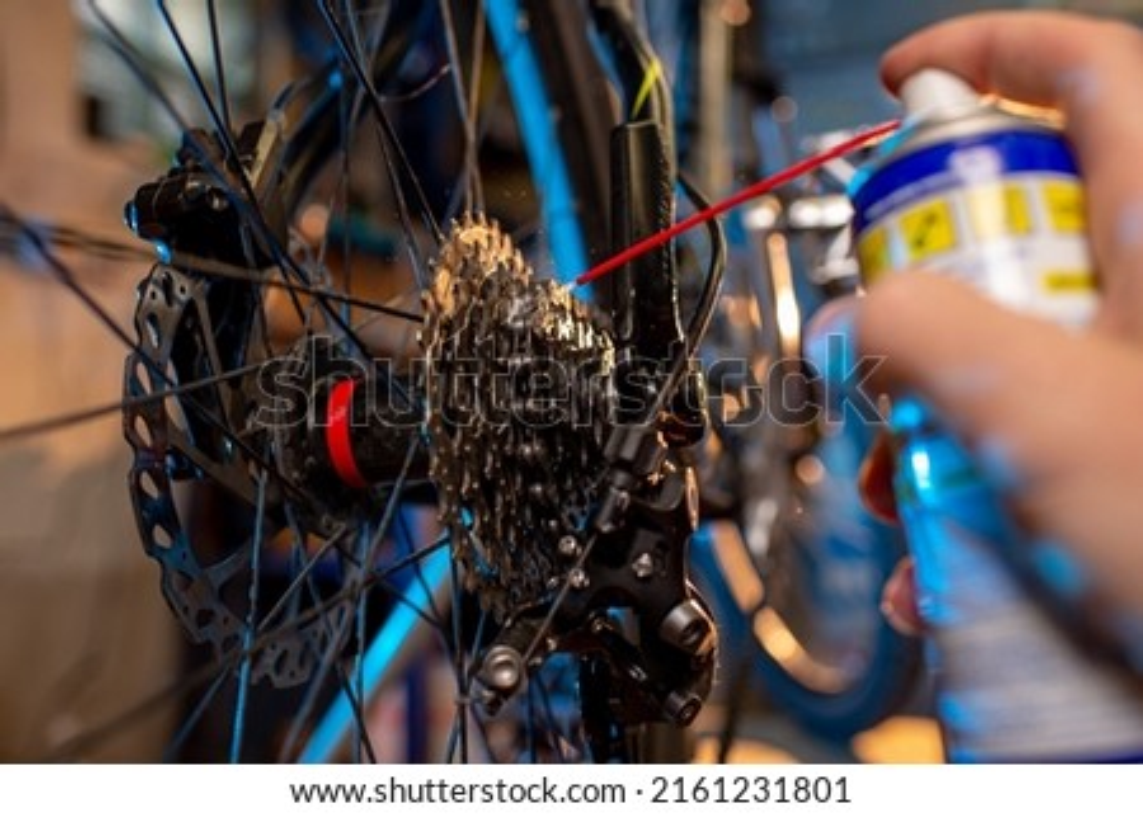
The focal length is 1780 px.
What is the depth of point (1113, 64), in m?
0.420
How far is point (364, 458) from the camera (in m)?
0.542
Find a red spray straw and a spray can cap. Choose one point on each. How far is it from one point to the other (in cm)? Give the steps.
Red spray straw: pixel (737, 199), depth: about 52.2 cm
Spray can cap: pixel (935, 95), depth: about 44.7 cm
Gap in the image plane: about 4.6 cm
Depth gap = 52.2 - 44.7 = 7.5 cm
Total distance = sqrt(gap in the image plane^2 + depth gap^2) = sqrt(4.6^2 + 7.5^2) = 8.8 cm
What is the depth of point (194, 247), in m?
0.536
